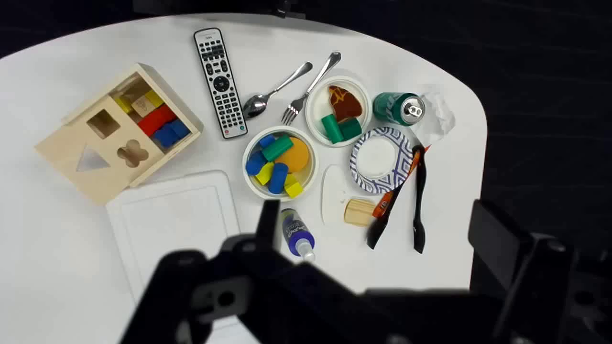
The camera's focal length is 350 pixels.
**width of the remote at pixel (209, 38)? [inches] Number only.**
2.0

